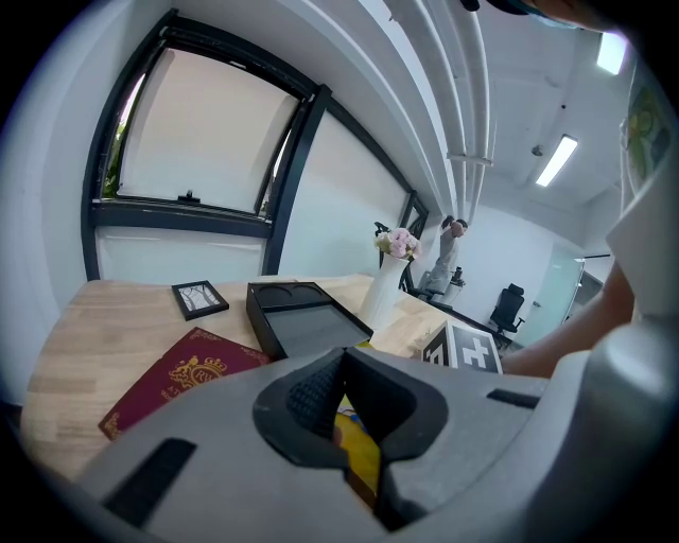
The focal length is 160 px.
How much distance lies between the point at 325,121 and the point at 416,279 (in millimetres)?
2781

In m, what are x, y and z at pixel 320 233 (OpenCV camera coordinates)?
(-0.146, -0.272, 1.156)

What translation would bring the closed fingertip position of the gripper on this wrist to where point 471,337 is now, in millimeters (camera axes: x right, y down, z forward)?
(127, 16, 22)

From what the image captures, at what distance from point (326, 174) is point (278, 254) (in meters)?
0.62

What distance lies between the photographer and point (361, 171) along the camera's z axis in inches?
46.91

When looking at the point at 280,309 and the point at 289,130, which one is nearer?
the point at 280,309

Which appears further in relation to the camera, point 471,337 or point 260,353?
point 260,353

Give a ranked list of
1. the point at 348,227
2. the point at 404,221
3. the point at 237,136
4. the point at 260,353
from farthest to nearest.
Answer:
1. the point at 404,221
2. the point at 348,227
3. the point at 237,136
4. the point at 260,353

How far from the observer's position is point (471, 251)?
2.69m

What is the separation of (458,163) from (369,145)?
3.024 feet

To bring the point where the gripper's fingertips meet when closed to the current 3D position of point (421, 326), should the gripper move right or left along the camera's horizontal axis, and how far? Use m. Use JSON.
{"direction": "right", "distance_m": 0.322}

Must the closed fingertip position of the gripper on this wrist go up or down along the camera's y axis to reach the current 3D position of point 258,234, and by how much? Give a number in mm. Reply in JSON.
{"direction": "up", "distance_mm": 243}

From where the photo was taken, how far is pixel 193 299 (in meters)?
0.31

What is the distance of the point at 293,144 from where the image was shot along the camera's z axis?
70.2 cm

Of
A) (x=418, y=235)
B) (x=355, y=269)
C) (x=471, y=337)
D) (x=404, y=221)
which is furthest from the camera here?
(x=418, y=235)

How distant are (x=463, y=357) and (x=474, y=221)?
12.393 feet

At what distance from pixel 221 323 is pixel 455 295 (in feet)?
12.03

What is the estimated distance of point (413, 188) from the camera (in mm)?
1806

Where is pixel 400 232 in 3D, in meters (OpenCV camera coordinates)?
(0.160, -0.102, 0.409)

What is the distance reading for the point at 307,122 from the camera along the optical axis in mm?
654

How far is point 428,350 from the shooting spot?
16.3 cm

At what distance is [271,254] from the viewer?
0.83 m

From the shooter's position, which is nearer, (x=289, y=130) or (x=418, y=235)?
(x=289, y=130)

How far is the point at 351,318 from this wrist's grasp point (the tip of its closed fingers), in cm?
27.9

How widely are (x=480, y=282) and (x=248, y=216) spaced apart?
3762 mm

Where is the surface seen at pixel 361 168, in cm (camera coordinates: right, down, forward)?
(16.7, -84.0, 117.4)

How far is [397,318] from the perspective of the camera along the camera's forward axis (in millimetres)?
601
